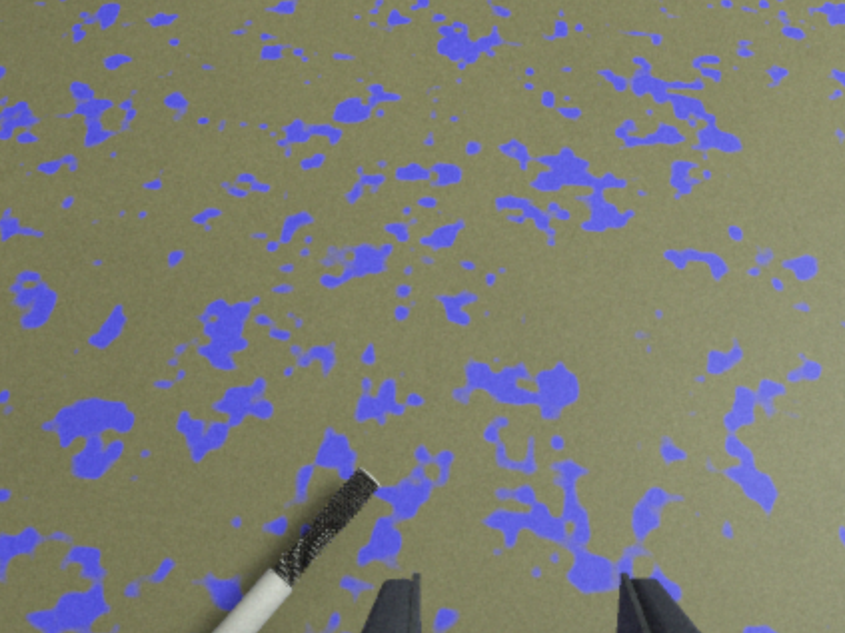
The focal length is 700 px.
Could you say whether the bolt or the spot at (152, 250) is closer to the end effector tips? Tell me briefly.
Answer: It's the bolt.
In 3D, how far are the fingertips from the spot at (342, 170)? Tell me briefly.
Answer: My estimate: 4.5 inches.
